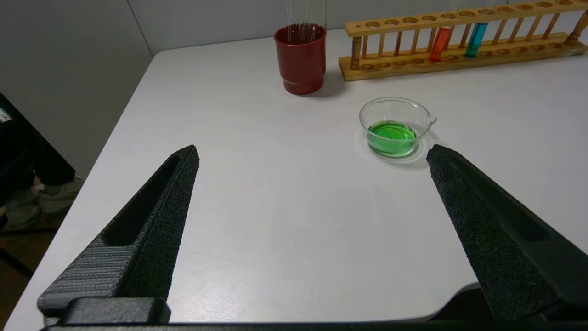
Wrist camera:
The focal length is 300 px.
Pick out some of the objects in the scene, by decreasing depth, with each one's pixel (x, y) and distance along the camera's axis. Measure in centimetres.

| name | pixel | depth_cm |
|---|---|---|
| wooden test tube rack | [385, 47] | 57.6 |
| blue test tube | [475, 39] | 48.2 |
| red test tube | [442, 35] | 47.3 |
| red plastic cup | [301, 48] | 43.2 |
| glass dish | [394, 127] | 40.8 |

